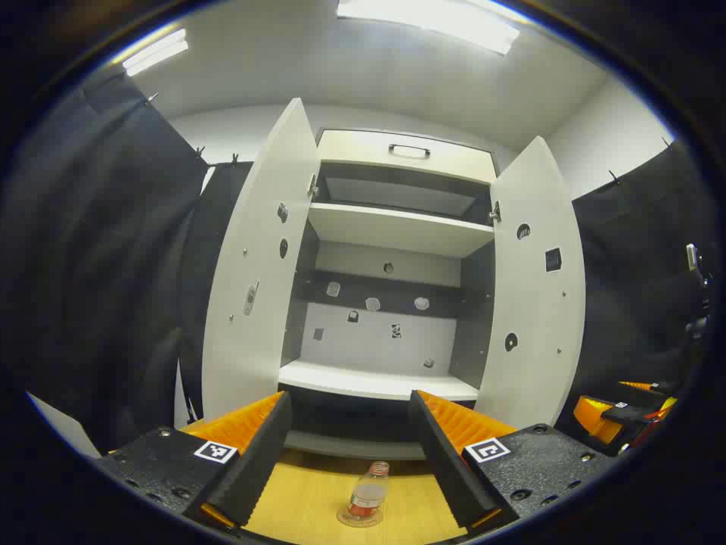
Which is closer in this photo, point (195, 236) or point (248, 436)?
point (248, 436)

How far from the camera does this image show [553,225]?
32.3 centimetres

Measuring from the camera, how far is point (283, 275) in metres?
0.462

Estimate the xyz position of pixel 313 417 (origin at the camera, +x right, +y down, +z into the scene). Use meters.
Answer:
(-0.144, 0.499, 0.601)

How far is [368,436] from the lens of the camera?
1.725 feet

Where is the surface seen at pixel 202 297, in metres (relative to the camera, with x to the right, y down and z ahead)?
(-0.681, 0.121, 0.862)

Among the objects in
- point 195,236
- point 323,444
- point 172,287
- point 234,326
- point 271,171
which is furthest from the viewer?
point 195,236

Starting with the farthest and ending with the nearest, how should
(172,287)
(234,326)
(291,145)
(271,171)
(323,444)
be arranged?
(172,287)
(323,444)
(291,145)
(271,171)
(234,326)

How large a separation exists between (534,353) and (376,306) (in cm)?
52.6

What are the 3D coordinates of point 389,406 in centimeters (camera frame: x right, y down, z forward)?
(9.5, 51.4, 70.0)

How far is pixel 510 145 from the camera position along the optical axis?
6.317ft

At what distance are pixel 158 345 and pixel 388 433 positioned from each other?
890 millimetres

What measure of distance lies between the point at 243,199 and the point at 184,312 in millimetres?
850

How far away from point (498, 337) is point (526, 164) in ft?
1.422

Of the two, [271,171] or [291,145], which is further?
[291,145]

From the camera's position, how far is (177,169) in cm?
82.1

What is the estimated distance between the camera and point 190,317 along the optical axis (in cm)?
81.7

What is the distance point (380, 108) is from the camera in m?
1.914

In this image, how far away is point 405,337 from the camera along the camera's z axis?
2.496 feet

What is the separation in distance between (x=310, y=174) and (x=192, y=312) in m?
0.805

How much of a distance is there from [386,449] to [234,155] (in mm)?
1703

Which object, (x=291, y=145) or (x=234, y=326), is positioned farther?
(x=291, y=145)

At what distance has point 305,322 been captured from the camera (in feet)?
2.505
